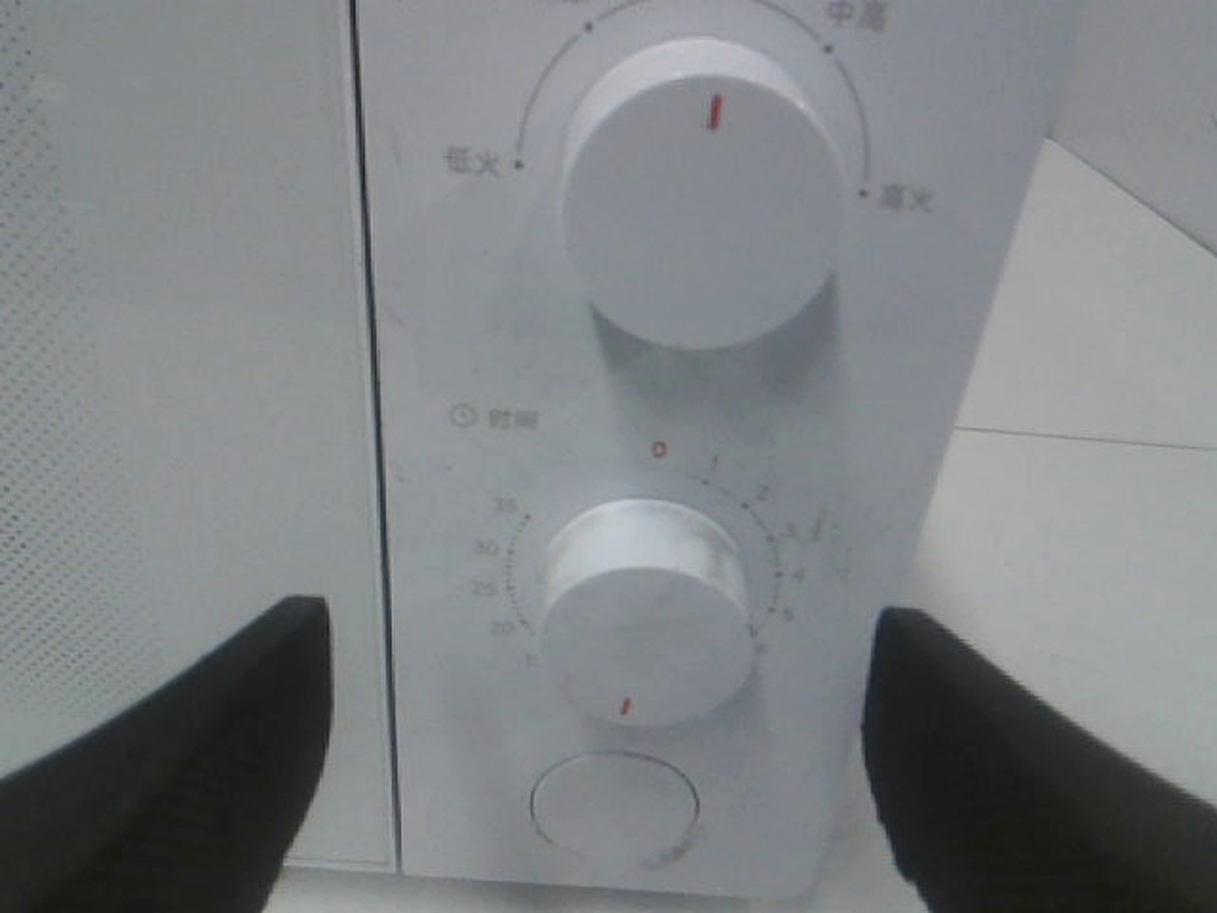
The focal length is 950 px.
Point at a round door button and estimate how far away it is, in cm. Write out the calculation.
Location: (615, 807)
Edges: (532, 792), (695, 819)
Apparent span = √((695 - 532)² + (819 - 792)²) = 165 px
Actual span ≈ 3.5 cm
Depth = focal length × actual span / apparent span = 950 × 3.5 / 165 = 20.2 cm
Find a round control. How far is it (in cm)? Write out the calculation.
Location: (643, 626)
Edges: (646, 501), (646, 725)
Apparent span = 725 - 501 = 224 px
Actual span ≈ 4.0 cm
Depth = focal length × actual span / apparent span = 950 × 4.0 / 224 = 17.0 cm
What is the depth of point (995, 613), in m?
0.335
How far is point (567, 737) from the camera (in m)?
0.191
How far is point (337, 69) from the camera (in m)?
0.129
